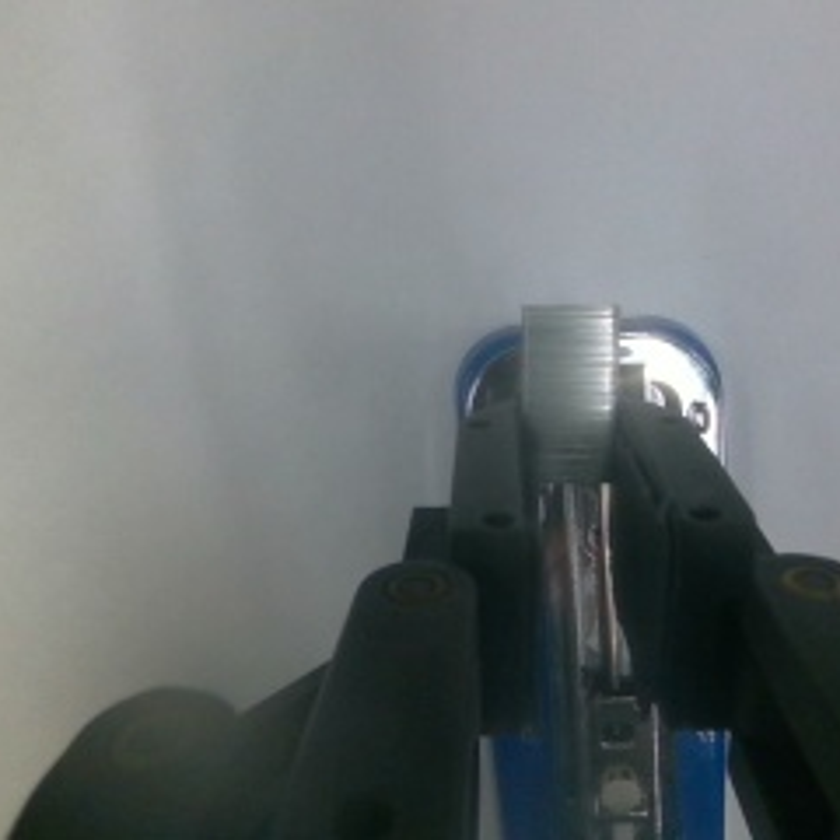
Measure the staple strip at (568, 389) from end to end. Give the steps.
True size ≈ 2.5 cm
Opposite edges: (568, 306), (568, 481)
Size in the image = 481 − 306 = 175 px
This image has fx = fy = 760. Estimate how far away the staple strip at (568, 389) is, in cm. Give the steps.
Distance from the camera = focal length × true size ÷ size in the image = 760 × 2.5 ÷ 175 = 10.9 cm
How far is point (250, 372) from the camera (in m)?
0.17
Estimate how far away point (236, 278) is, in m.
0.17
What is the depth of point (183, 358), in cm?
17.5
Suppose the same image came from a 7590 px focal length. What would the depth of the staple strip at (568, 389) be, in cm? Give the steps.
Distance from the camera = focal length × true size ÷ size in the image = 7590 × 2.5 ÷ 175 = 108.4 cm
